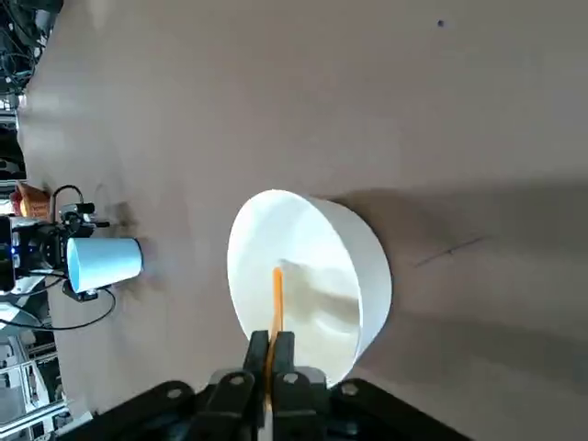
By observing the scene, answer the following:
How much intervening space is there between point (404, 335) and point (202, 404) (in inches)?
5.47

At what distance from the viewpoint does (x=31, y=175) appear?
49.81 inches

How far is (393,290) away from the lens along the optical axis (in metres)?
0.207

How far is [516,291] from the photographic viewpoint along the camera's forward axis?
6.26 inches

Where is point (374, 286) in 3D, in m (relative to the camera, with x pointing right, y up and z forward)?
(0.042, -0.034, 0.188)

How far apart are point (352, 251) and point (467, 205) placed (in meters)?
0.059

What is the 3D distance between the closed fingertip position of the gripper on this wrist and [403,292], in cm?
8.6

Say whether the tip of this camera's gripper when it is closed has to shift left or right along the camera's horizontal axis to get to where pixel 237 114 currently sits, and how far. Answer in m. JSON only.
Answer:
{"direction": "left", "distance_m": 0.040}

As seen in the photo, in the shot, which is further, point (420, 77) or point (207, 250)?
point (207, 250)

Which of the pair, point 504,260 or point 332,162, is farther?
point 332,162

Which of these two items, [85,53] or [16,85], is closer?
[85,53]

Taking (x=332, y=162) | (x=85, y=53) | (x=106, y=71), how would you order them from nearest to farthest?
1. (x=332, y=162)
2. (x=106, y=71)
3. (x=85, y=53)

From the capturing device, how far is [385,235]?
206 mm

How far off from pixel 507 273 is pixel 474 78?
9.0cm

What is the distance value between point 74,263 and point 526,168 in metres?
0.520

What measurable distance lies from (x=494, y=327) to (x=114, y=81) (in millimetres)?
549

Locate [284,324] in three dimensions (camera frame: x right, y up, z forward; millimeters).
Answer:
(-7, -72, 248)

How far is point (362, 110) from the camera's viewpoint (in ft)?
0.678

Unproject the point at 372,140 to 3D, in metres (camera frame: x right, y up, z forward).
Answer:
(0.044, 0.047, 0.204)

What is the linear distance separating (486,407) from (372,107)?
168 millimetres

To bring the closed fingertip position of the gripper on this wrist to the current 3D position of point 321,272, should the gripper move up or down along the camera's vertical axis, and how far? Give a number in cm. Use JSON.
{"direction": "up", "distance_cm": 2.1}

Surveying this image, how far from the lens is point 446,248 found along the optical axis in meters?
0.181

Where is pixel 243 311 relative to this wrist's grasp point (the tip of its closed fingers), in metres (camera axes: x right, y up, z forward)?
(-0.028, -0.009, 0.096)

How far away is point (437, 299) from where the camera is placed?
0.187 m

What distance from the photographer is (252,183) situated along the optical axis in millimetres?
295

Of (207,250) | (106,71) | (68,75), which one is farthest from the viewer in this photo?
(68,75)

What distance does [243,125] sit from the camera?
29.3 centimetres
